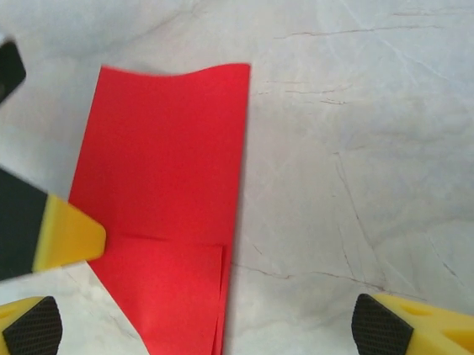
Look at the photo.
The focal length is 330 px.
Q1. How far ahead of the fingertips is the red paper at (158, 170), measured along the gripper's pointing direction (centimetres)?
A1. It's 10.6 centimetres.

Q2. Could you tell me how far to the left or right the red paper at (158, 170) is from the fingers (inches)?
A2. 1.0 inches to the left to line up with the red paper at (158, 170).

